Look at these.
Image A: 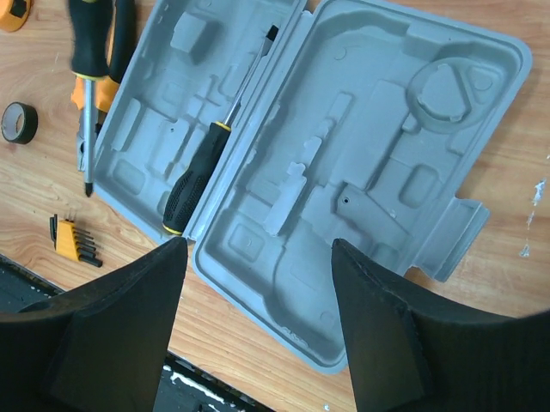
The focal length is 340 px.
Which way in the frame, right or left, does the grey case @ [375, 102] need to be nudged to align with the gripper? left
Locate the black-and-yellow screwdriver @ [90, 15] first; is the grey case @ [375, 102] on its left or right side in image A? right
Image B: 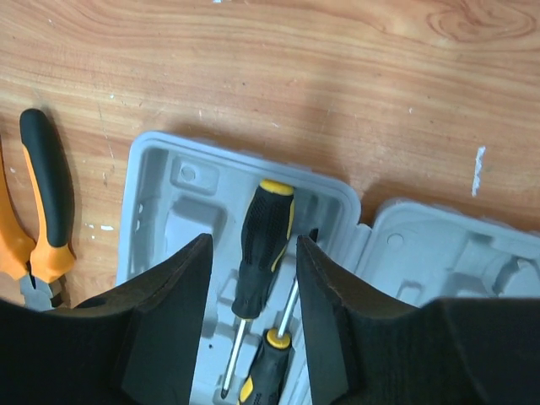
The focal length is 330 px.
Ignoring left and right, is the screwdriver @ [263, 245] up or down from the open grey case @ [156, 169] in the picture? down
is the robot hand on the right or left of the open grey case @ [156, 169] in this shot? right
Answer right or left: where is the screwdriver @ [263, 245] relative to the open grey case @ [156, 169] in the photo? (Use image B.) right
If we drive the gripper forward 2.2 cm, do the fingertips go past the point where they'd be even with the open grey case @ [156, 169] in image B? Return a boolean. false
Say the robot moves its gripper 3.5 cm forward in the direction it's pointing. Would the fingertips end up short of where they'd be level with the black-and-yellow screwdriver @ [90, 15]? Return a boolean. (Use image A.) true
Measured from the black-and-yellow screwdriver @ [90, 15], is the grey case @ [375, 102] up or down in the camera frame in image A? down
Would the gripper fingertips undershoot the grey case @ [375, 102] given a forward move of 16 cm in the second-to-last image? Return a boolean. false
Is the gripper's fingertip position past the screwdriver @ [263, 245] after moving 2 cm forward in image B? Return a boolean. true
